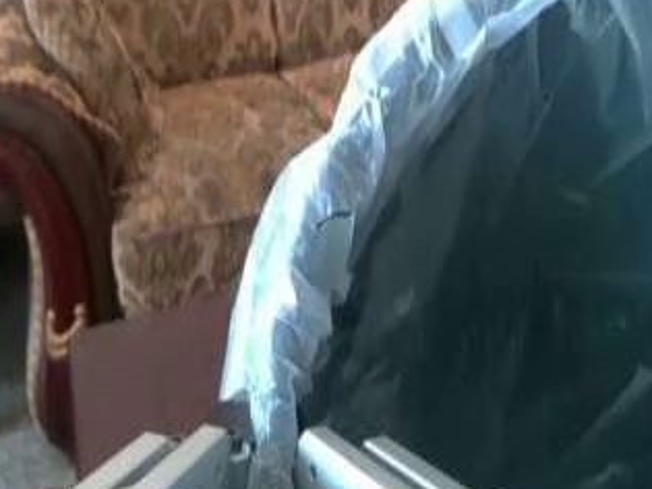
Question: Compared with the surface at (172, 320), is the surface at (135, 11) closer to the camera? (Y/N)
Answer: N

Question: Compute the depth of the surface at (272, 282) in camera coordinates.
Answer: 18.7 cm

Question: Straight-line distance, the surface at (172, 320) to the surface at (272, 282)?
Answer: 74.0 cm

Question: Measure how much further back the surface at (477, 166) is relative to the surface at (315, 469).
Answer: 8.1 cm

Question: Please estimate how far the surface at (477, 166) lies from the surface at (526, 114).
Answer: 2.1 cm

